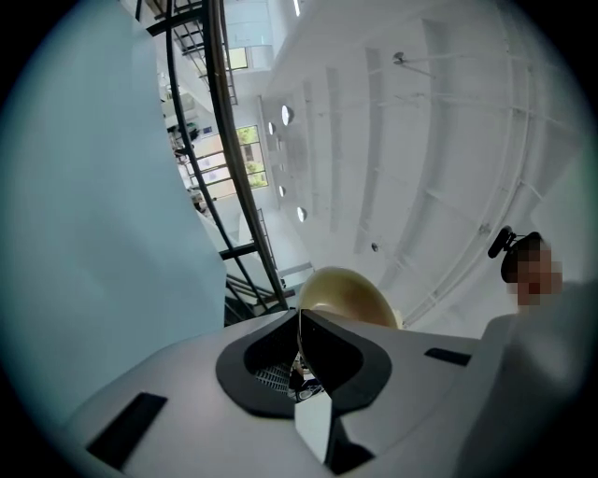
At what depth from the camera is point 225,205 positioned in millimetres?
6728

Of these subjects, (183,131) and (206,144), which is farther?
(206,144)

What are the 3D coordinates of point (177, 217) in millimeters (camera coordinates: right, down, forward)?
(-427, -83, 411)

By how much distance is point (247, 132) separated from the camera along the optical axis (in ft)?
19.471

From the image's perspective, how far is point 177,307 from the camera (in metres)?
0.303

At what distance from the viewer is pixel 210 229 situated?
2.229 metres

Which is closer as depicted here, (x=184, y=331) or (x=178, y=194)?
(x=184, y=331)

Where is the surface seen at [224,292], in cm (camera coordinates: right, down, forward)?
(-37.3, 27.0, 65.7)

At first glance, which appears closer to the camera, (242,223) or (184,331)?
(184,331)

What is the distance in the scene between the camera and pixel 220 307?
0.553 meters

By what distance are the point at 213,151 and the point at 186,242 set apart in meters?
8.168

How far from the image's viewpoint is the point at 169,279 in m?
0.307

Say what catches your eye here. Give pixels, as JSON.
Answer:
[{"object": "bowl", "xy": [348, 297]}]

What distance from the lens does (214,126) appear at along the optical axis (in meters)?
5.282

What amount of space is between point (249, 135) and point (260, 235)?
774.5cm

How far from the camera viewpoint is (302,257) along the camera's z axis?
5340 mm

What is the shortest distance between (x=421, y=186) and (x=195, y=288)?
319.8 centimetres

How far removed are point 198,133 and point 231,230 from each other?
208.38 inches
